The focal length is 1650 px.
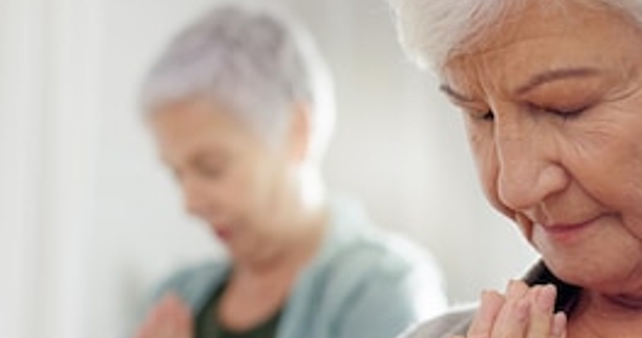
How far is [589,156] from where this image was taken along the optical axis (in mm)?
1135

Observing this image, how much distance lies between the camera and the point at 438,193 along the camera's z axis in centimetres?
343

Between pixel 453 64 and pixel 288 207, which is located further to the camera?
pixel 288 207

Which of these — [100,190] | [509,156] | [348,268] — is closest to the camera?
[509,156]

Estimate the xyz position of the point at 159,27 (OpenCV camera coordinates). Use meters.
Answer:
(-0.35, -0.30, 3.56)

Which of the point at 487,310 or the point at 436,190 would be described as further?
the point at 436,190

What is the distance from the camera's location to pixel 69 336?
318 centimetres

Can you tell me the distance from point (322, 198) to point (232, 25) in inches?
11.4

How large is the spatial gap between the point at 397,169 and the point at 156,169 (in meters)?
0.53

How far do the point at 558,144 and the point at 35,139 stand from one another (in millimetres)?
2138

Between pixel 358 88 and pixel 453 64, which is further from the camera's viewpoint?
pixel 358 88

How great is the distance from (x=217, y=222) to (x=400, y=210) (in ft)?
4.31

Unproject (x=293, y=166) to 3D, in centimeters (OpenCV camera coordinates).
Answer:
(-4, 0, 243)

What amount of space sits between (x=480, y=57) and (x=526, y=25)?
0.05m

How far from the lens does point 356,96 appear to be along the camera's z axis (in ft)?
12.3

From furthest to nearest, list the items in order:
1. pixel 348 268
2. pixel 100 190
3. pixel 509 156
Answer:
pixel 100 190 → pixel 348 268 → pixel 509 156

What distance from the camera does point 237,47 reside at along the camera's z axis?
240 centimetres

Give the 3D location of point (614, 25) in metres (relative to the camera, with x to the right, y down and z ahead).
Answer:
(0.20, -0.10, 1.11)

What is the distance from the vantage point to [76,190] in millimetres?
3186

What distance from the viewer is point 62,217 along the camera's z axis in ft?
10.4

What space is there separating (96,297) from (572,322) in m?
2.21

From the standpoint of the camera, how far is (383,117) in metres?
3.66

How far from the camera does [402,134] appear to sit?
3599mm
